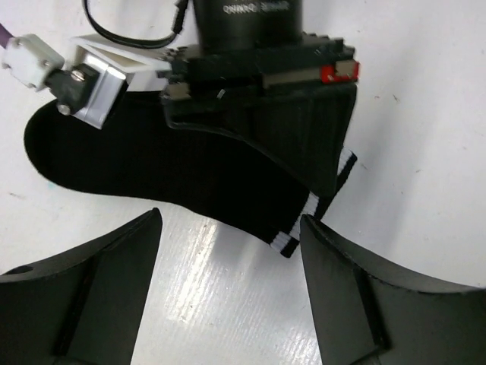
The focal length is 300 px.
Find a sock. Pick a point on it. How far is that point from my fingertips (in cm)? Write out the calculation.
Where the fingertips would meet: pixel (230, 219), depth ≈ 14.9 cm
Sock: pixel (209, 174), depth ≈ 24.0 cm
Forward = object depth − fingertip depth = 24.0 − 14.9 = 9.1 cm
Right of the fingertips ≈ -2.0 cm
Down from the fingertips ≈ -2.6 cm
Total distance = √(forward² + right² + down²) = √(9.1² + (-2.0)² + (-2.6)²) = 9.7 cm
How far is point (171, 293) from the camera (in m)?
0.24
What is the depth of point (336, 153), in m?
0.18
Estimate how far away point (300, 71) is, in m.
0.14
